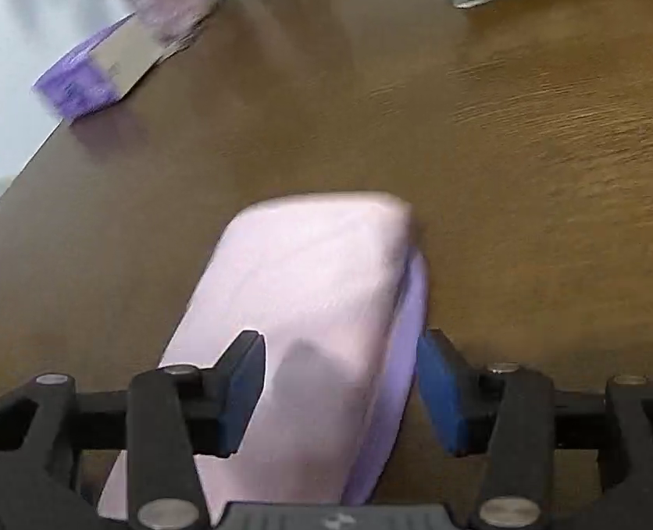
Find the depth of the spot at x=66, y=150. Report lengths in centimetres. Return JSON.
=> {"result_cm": 60.0}
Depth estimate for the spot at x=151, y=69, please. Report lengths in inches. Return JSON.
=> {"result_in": 25.0}
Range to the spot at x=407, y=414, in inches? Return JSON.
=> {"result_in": 7.5}
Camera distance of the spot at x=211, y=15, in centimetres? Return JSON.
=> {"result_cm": 68.5}
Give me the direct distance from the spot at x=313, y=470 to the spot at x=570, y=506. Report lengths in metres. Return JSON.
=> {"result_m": 0.073}
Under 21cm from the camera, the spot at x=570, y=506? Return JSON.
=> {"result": true}
